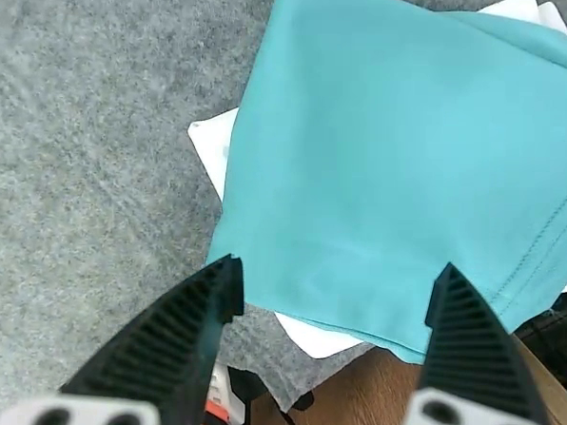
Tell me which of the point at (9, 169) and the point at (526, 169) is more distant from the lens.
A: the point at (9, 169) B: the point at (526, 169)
A: the point at (9, 169)
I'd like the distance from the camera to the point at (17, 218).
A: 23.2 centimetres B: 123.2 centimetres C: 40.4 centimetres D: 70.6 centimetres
A: 23.2 centimetres
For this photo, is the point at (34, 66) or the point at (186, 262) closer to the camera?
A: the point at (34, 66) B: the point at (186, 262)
A: the point at (34, 66)
